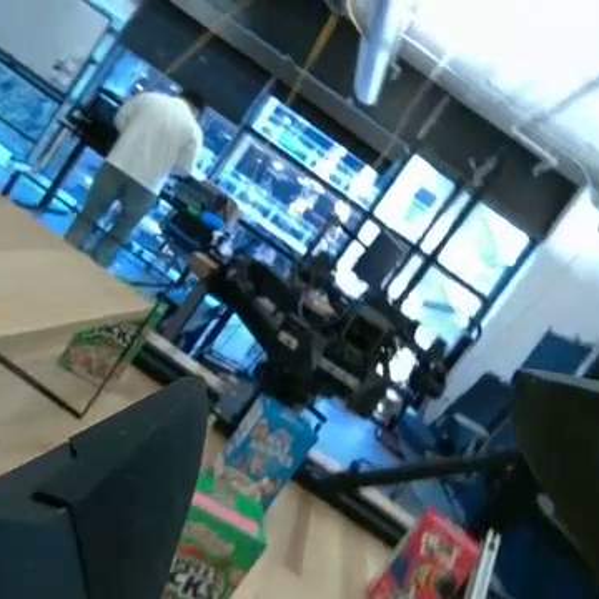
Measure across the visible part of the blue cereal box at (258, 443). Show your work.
Physical size ≈ 8.0 cm
Endpoints: (239, 429), (295, 470)
Apparent size = sqrt((295 - 239)^2 + (470 - 429)^2) = 69 px
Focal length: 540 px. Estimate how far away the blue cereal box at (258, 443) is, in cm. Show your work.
Distance = focal length * physical size / apparent size = 540 * 8.0 / 69 = 62.6 cm
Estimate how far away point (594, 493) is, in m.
0.081
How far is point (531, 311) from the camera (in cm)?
374.8
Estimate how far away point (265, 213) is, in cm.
410.5
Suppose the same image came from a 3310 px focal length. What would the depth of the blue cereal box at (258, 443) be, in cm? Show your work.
Distance = focal length * physical size / apparent size = 3310 * 8.0 / 69 = 383.8 cm
